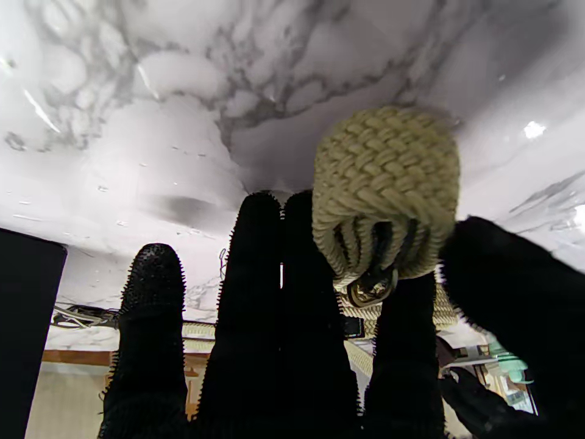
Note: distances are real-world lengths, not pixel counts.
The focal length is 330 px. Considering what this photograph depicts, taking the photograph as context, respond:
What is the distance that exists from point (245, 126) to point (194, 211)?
2.23 inches

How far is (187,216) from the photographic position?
14.7 cm

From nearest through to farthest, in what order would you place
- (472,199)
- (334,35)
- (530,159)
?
(334,35) < (530,159) < (472,199)

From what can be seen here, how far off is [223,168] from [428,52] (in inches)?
2.89

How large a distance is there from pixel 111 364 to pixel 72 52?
2.044ft

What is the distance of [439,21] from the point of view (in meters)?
0.076

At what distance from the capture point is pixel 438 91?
9.4 cm

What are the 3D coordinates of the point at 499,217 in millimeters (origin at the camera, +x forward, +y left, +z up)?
(172, -111, 1)

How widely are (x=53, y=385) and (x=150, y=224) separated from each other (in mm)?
515

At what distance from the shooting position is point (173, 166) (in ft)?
0.385

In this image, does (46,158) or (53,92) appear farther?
(46,158)

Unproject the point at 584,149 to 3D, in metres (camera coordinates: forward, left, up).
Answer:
(0.123, -0.113, 0.027)

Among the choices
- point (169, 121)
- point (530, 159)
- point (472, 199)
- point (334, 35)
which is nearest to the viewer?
point (334, 35)

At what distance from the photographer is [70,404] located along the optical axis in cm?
50.6

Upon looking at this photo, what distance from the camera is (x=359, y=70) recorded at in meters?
0.086

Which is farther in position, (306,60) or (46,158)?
(46,158)

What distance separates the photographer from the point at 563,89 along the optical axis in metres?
0.096

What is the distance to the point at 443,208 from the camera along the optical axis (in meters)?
0.080

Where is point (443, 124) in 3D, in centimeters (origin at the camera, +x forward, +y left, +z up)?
(10.6, -4.9, 3.1)

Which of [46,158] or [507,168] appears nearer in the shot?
[46,158]

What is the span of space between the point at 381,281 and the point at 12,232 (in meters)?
0.157

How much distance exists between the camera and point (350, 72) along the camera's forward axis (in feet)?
0.286

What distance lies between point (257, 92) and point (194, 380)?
727 mm
